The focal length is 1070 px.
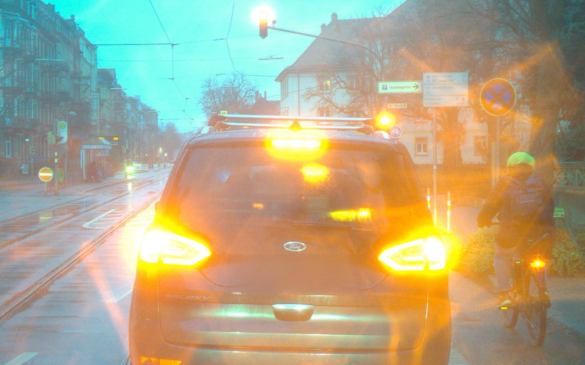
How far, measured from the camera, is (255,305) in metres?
5.47

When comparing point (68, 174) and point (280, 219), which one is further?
point (68, 174)

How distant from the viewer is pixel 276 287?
550 centimetres

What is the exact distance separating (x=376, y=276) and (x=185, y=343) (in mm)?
1059

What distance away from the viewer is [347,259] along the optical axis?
217 inches

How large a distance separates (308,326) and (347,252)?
1.40ft

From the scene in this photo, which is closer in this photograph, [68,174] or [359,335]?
[359,335]

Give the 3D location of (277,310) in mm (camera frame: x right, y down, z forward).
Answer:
(-78, 654, 5483)

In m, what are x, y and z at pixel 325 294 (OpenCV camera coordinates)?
(0.17, 0.57, 5.48)

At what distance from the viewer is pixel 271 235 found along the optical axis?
554 cm

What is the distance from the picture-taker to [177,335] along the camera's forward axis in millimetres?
5542

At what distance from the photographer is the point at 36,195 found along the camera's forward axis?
154 feet

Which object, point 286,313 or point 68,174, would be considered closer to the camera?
point 286,313

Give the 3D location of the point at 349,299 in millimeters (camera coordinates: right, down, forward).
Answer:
(295, 596, 5507)

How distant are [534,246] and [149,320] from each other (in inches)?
178

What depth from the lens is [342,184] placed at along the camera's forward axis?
554cm

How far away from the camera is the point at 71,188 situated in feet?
156

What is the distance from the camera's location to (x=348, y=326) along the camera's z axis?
547 cm

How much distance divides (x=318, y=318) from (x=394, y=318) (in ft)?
1.27

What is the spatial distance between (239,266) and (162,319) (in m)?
0.49

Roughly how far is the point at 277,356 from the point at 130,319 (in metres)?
0.78
